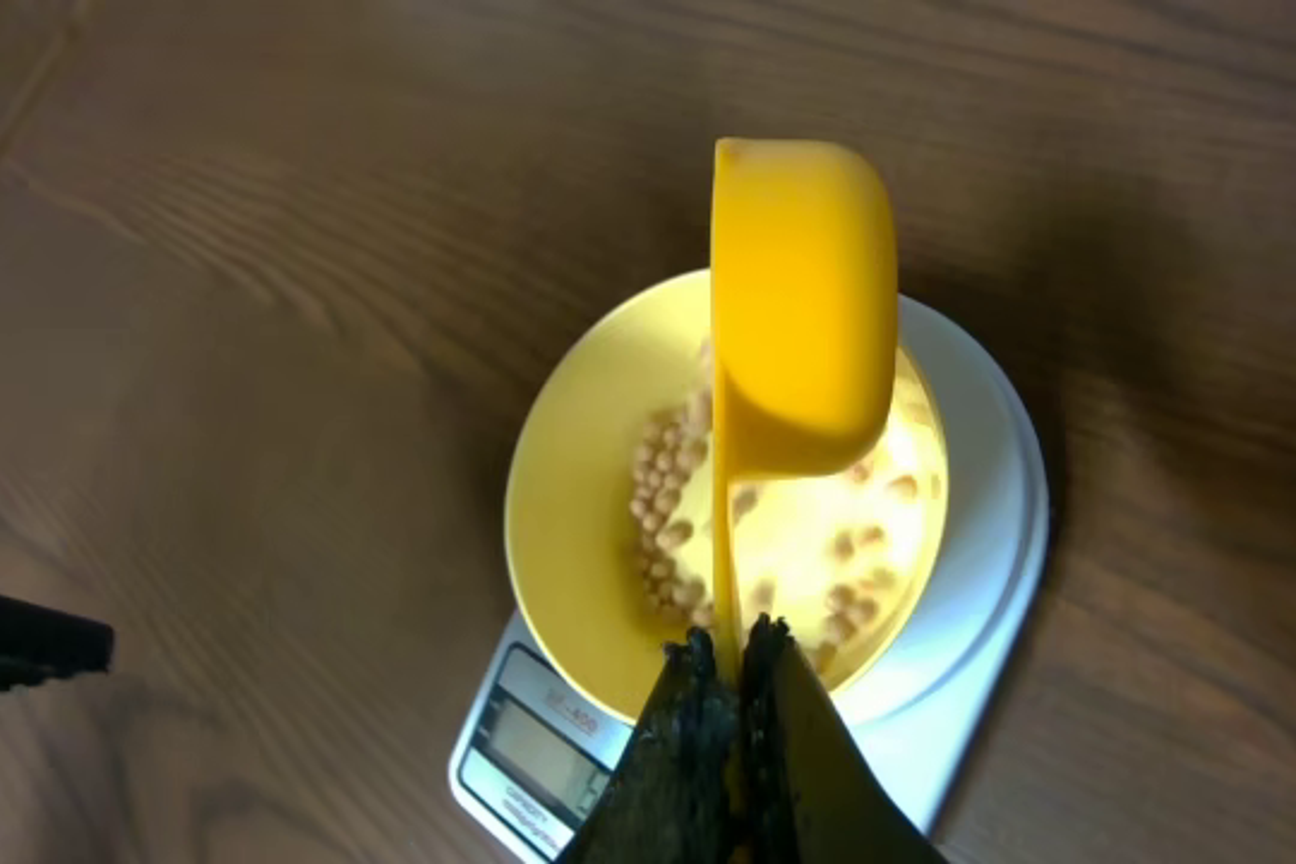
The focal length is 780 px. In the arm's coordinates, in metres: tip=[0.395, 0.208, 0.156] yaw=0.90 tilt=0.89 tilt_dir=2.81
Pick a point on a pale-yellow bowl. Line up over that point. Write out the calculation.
Pale-yellow bowl: pixel (627, 370)
Where the gripper would land: (906, 736)
Offset right in the image ≈ -0.062 m
Offset up in the image ≈ 0.098 m
Image right, in the arm's axes = (cos(yaw), sin(yaw)) = (cos(0.90), sin(0.90)) = (0.622, 0.783)
Image up, in the arm's axes = (-sin(yaw), cos(yaw)) = (-0.783, 0.622)
Move = offset right × image right + offset up × image up = -0.062 × (0.622, 0.783) + 0.098 × (-0.783, 0.622) = (-0.115, 0.012) m
Target = tip + move = (0.395, 0.208) + (-0.115, 0.012) = (0.280, 0.220) m
Length of the move = √((-0.115)² + 0.012²) = 0.116 m
Lined up before the move (within 0.02 m)? 0.116 ≥ 0.02, so no
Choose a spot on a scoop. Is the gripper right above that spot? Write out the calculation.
Scoop: pixel (802, 236)
Where the gripper would land: (906, 736)
Offset right in the image ≈ 0.015 m (measured in the arm's xy plane; from this camera angle, the point appears left of the landing spot)
Offset up in the image ≈ 0.063 m
Image right, in the arm's axes = (cos(yaw), sin(yaw)) = (cos(0.90), sin(0.90)) = (0.622, 0.783)
Image up, in the arm's axes = (-sin(yaw), cos(yaw)) = (-0.783, 0.622)
Move = offset right × image right + offset up × image up = 0.015 × (0.622, 0.783) + 0.063 × (-0.783, 0.622) = (-0.040, 0.051) m
Target = tip + move = (0.395, 0.208) + (-0.040, 0.051) = (0.355, 0.259) m
Length of the move = √((-0.040)² + 0.051²) = 0.065 m
Lined up (within 0.02 m)? 0.065 ≥ 0.02, so no
